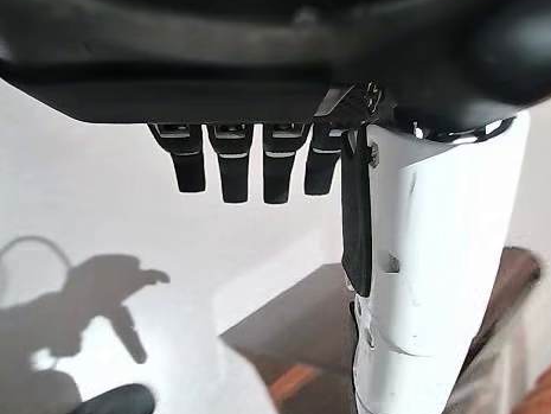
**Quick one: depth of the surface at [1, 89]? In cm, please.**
It's roughly 57.8 centimeters from the lens.

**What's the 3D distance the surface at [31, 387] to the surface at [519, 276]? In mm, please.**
Around 616 millimeters, point to point.

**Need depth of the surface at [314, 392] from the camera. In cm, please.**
The camera is 64.2 centimeters from the surface at [314, 392].

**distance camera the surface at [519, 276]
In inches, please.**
About 17.2 inches from the camera.

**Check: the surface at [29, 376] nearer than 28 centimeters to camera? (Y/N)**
N

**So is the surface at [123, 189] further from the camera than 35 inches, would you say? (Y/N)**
N

